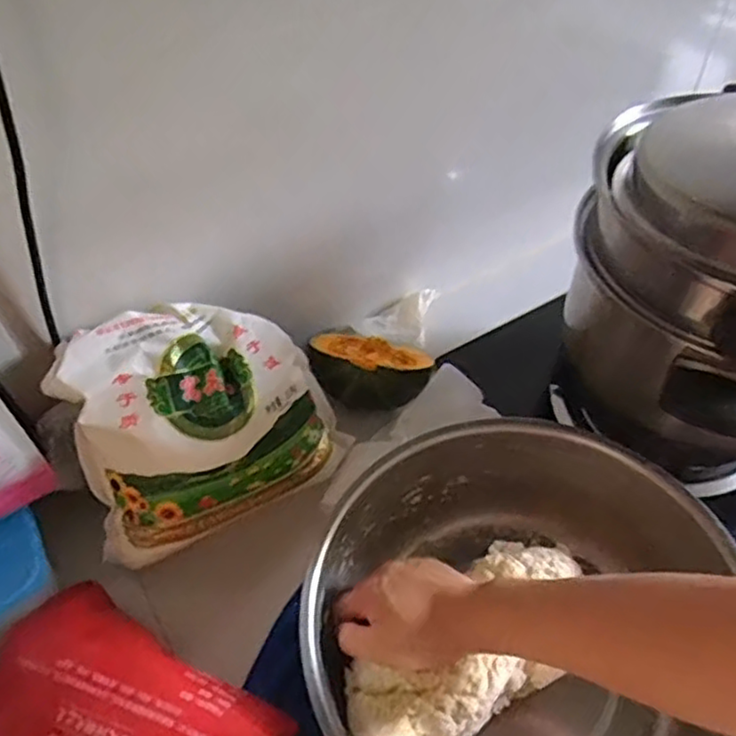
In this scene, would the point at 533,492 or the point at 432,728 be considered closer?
the point at 432,728

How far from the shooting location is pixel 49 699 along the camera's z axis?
17.44 inches

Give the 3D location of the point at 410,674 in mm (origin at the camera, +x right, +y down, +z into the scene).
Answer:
(27, 199, 445)

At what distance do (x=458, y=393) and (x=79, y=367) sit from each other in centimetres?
34.5

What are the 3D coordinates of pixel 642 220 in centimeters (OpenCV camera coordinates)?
(19.3, -10.4, 48.1)

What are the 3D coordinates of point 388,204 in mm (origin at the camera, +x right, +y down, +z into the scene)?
(38, -309, 1297)

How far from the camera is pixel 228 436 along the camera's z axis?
52.1 cm

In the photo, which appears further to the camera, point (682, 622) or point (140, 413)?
point (140, 413)

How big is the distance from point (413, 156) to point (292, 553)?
896 mm

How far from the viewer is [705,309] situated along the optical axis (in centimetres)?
46.4

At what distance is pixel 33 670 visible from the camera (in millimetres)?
459

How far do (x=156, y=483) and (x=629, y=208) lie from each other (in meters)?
0.407

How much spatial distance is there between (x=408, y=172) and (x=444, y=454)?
81.9 centimetres

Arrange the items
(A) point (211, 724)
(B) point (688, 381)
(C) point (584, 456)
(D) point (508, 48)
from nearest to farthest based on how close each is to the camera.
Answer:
1. (A) point (211, 724)
2. (B) point (688, 381)
3. (C) point (584, 456)
4. (D) point (508, 48)

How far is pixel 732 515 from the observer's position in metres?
0.605

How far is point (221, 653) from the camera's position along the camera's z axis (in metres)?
0.562

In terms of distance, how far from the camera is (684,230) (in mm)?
459

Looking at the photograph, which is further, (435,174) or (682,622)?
(435,174)

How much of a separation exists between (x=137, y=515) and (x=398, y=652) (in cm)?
22.8

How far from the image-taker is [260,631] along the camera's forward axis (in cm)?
57.3

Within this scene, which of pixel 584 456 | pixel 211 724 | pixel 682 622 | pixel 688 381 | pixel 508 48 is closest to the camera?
pixel 682 622

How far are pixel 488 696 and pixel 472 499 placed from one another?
17.2 centimetres

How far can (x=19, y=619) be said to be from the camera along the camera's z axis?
49.0cm
